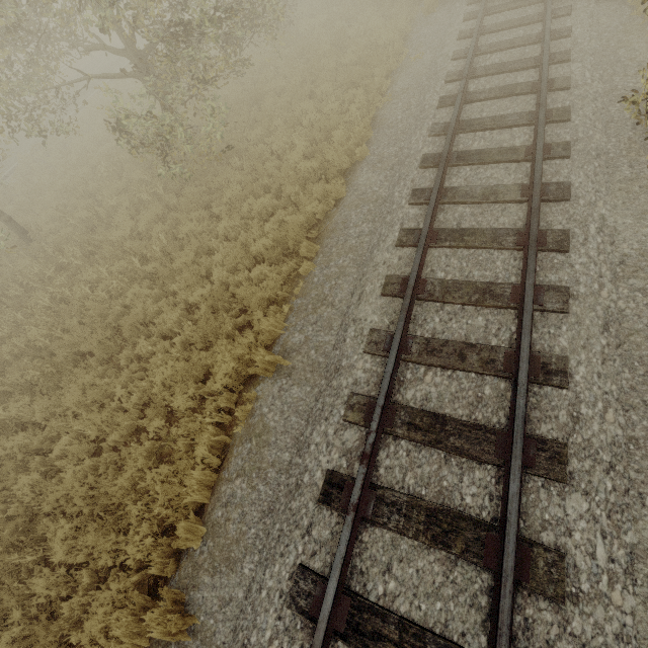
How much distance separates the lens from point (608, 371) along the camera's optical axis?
3805mm

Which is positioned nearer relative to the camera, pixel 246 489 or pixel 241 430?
pixel 246 489

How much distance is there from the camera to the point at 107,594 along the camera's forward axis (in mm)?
4461

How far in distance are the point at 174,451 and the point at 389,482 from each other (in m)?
3.98

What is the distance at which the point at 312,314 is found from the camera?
5691mm

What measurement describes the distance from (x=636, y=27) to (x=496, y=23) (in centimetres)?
300

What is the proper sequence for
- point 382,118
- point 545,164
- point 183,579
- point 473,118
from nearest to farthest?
1. point 183,579
2. point 545,164
3. point 473,118
4. point 382,118

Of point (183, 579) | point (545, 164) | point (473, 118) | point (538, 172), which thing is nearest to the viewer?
point (183, 579)

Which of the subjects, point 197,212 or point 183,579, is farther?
point 197,212

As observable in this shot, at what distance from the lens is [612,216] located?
191 inches

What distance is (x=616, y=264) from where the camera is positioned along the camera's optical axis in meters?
4.48

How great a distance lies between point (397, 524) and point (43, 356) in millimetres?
9443

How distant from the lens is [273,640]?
11.3ft

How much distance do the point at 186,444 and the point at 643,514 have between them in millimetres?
5985

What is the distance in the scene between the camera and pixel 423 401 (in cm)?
420

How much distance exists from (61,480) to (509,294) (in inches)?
334

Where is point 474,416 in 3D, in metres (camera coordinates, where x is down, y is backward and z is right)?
(1.12, -3.93, 1.83)

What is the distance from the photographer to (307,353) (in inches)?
209

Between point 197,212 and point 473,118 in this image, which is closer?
point 473,118

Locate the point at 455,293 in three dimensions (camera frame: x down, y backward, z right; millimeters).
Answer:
(-457, -4797, 1941)

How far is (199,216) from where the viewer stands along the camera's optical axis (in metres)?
8.86

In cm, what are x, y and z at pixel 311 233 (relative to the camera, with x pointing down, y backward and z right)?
(-210, -751, -29)

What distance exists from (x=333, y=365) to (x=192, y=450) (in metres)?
2.97
